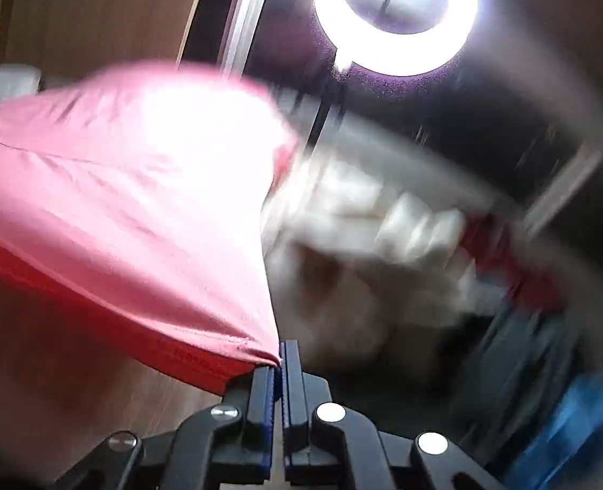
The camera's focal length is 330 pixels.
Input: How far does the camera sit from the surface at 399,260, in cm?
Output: Roughly 31.3 cm from the viewpoint.
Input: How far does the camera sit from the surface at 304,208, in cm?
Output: Roughly 38.7 cm from the viewpoint.
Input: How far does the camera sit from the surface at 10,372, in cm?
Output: Roughly 19.4 cm from the viewpoint.
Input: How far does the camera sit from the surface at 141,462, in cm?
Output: Roughly 5.6 cm from the viewpoint.
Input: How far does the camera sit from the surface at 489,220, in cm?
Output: Roughly 58.4 cm from the viewpoint.
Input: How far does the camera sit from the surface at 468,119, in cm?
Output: Roughly 66.5 cm from the viewpoint.
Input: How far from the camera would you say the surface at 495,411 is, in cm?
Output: The depth is 24.5 cm.
